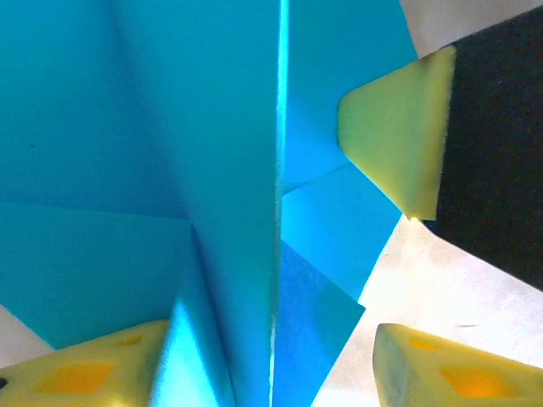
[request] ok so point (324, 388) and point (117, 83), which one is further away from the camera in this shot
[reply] Point (324, 388).
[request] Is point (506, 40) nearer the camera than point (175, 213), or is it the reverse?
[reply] Point (506, 40).
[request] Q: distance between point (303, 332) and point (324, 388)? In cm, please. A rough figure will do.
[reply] 3 centimeters.
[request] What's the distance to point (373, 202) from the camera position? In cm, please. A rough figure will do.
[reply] 11 centimeters.
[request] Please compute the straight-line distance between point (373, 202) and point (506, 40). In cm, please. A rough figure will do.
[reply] 6 centimeters.
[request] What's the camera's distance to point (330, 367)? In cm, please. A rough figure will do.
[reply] 12 centimeters.
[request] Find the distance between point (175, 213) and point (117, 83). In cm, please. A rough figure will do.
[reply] 3 centimeters.
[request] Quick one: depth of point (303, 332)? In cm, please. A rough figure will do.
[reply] 11 centimeters.
